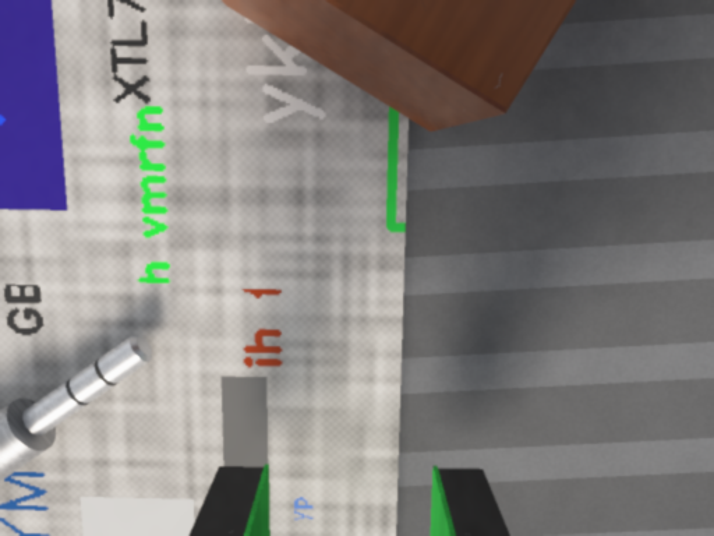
distance from point x=530, y=388 to the plug located at x=36, y=420 is roughly 4.0 inches
A straight line from point x=643, y=349 to point x=156, y=342 would be 4.1 inches long.
Along the camera's viewing axis, the plug located at x=36, y=420 is 4.9 inches out.
The depth of point x=352, y=284 is 5.0 inches.
Along the camera's viewing axis, point x=530, y=388 is 5.3 inches out.
